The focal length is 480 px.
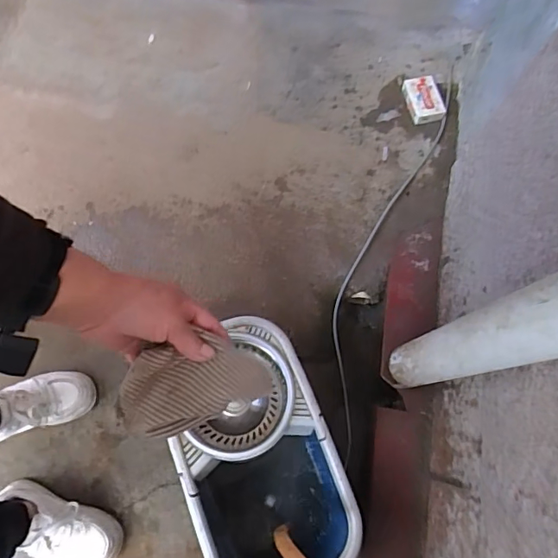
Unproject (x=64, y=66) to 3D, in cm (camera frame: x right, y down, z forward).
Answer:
(-49.7, -49.1, 112.1)

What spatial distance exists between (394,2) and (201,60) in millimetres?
458

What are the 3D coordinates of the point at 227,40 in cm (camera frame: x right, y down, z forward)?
(-12.1, -56.0, 113.5)

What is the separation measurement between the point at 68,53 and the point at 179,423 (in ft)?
3.415

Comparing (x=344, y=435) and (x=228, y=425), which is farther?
(x=344, y=435)

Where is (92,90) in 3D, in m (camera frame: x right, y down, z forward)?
(-0.426, -0.432, 1.109)

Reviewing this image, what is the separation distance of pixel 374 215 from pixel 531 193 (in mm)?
404

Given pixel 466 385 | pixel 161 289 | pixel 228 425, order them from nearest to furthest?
pixel 161 289 → pixel 466 385 → pixel 228 425

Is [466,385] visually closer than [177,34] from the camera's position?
Yes

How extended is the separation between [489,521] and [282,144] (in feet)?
2.629

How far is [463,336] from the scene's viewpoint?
23.06 inches

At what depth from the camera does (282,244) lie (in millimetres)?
1058

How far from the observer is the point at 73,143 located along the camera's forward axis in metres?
1.029

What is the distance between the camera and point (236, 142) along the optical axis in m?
1.075

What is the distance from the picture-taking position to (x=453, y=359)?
626 mm

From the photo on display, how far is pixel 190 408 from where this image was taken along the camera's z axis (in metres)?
0.412

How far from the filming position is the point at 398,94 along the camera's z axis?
3.596 ft

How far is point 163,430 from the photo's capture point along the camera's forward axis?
41.6cm

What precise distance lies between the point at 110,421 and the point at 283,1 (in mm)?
1028

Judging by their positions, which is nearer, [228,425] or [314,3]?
[228,425]

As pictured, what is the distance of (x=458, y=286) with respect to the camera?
893 mm

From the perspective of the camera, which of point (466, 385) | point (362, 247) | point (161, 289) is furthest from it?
point (362, 247)

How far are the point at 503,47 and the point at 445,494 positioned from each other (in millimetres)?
812
